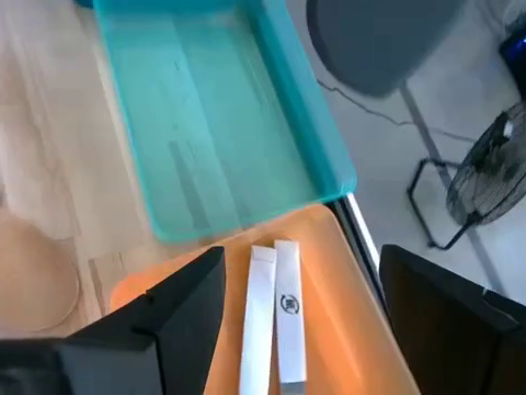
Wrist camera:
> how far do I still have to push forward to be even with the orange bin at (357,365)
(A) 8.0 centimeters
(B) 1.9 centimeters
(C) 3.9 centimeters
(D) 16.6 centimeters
(D) 16.6 centimeters
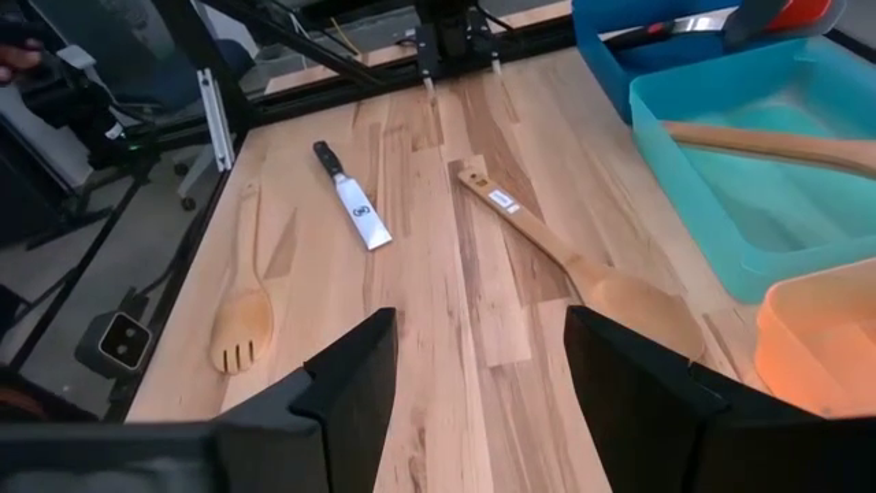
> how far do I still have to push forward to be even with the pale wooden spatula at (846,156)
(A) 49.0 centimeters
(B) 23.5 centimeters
(B) 23.5 centimeters
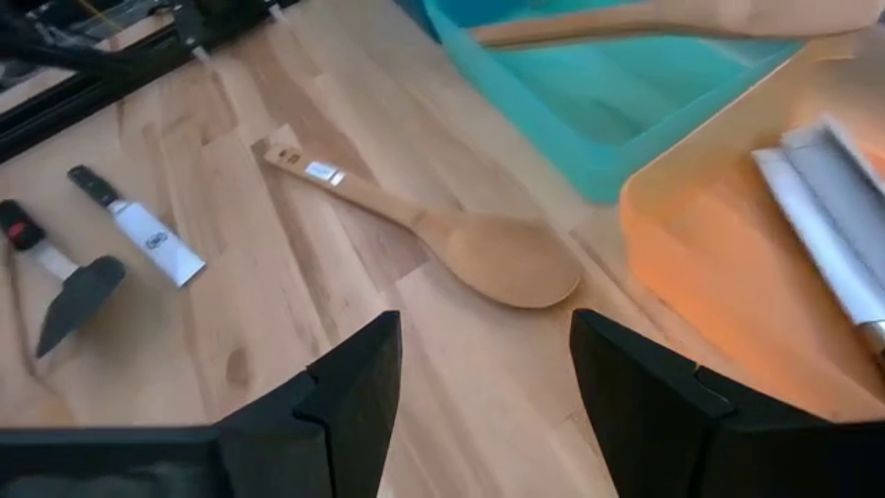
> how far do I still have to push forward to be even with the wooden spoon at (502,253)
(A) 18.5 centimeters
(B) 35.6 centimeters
(A) 18.5 centimeters
